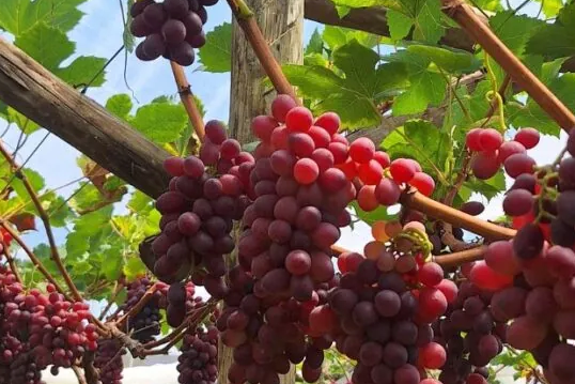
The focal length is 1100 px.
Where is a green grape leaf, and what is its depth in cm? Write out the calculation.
Position in the image: (350, 85)
Edge pixels: (292, 82), (404, 85)
Span in the image = sqrt((404 - 292)**2 + (85 - 82)**2) = 112 px
Actual span ~ 13.8 cm
Depth = focal length * actual span / span in the image = 1100 * 13.8 / 112 = 135.5 cm
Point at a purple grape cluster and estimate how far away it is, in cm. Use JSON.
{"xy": [198, 363], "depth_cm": 250.4}
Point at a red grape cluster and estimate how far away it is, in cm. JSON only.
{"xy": [390, 346], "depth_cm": 100.3}
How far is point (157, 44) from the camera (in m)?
1.14
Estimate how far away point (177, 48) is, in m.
1.13
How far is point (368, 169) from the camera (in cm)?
104.0
